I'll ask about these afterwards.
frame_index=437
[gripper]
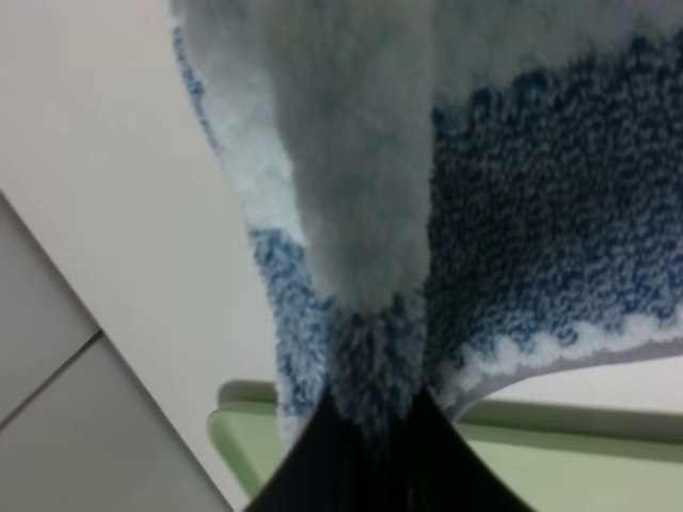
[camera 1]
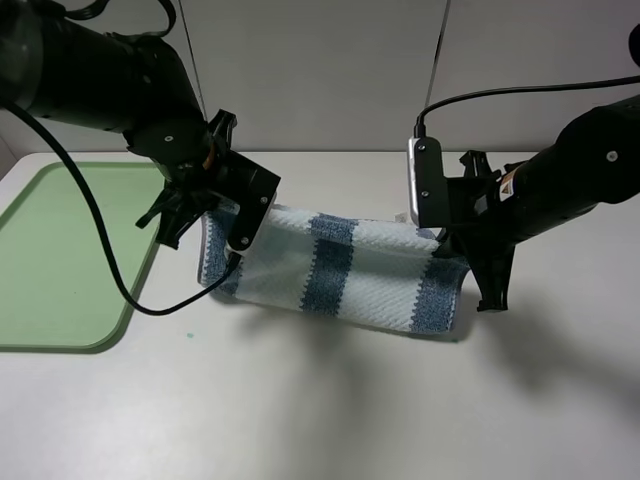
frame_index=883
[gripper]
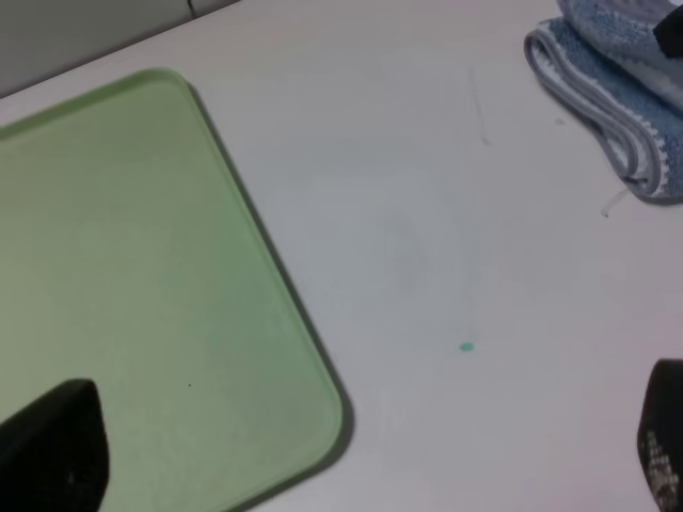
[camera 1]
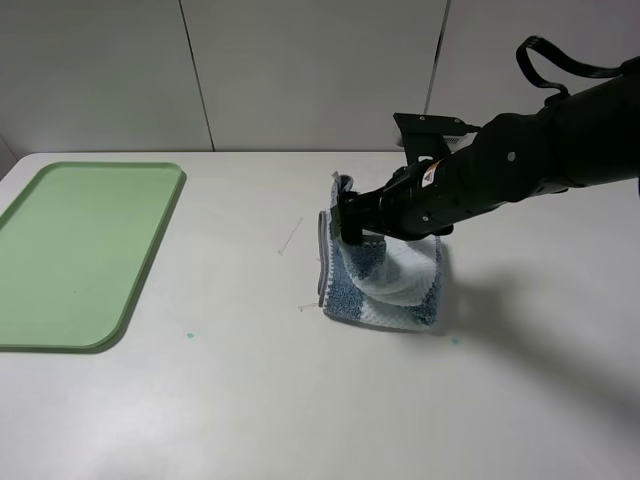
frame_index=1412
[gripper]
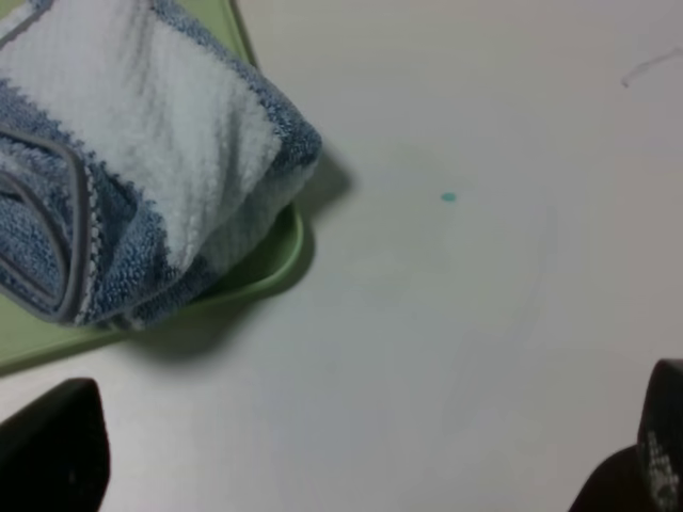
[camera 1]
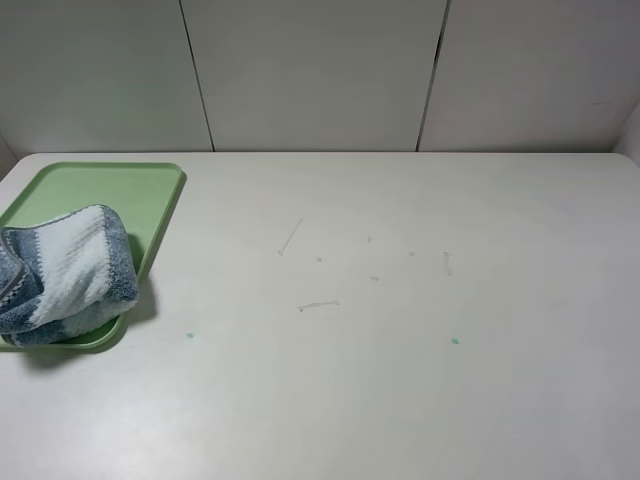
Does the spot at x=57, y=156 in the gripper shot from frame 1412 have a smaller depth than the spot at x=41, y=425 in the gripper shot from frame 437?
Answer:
yes
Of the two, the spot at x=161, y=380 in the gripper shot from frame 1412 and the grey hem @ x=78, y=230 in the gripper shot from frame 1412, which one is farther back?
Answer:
the spot at x=161, y=380 in the gripper shot from frame 1412
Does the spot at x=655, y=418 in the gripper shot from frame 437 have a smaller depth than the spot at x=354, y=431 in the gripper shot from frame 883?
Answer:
yes
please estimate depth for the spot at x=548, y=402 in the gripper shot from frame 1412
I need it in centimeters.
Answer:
34.3 cm
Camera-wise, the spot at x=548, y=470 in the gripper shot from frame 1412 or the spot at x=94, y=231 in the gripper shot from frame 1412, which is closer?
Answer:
the spot at x=94, y=231 in the gripper shot from frame 1412
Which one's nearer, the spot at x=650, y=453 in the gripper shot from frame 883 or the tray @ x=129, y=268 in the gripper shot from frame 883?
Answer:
the spot at x=650, y=453 in the gripper shot from frame 883
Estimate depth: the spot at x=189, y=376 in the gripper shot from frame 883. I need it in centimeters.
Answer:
43.4 cm
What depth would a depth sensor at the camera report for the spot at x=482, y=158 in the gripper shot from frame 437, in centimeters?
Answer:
15.7 cm
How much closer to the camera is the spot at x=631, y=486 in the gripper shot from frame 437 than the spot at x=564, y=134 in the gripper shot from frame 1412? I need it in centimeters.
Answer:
14.8 cm
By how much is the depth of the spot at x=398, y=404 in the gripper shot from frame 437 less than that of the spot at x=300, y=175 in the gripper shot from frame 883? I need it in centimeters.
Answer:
40.6 cm
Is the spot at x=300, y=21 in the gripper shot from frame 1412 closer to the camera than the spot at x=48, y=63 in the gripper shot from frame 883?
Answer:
yes
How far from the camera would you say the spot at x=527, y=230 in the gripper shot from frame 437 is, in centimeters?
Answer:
16.4 cm
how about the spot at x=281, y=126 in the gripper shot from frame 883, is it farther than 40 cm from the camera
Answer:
yes
